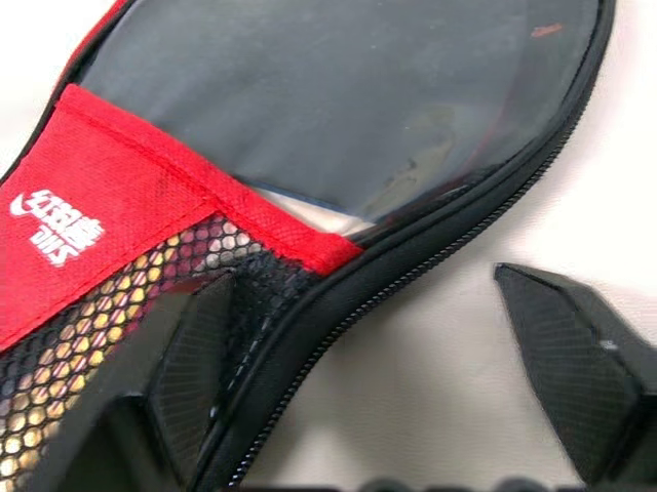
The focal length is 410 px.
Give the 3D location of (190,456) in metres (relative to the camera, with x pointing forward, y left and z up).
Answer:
(0.069, 0.023, -0.036)

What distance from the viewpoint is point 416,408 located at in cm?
9.8

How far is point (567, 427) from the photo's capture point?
75 millimetres

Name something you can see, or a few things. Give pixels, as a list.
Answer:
- mesh pocket (92, 308)

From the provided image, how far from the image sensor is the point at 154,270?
0.347 ft

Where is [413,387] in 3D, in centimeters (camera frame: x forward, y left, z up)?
(10.0, -2.2, -3.5)

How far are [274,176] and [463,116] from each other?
0.179ft

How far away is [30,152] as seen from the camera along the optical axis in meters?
0.134

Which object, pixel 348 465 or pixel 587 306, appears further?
pixel 348 465

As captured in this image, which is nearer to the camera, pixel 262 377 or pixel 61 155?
pixel 262 377

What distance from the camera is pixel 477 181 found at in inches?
3.95

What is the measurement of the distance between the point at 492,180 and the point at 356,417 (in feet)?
0.222

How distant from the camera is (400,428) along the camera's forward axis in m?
0.097

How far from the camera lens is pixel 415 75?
12.0cm

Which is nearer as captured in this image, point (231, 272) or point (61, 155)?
point (231, 272)

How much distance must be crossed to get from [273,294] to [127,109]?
91 millimetres

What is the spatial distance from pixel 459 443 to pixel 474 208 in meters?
0.056

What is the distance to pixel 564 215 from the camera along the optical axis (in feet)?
0.355
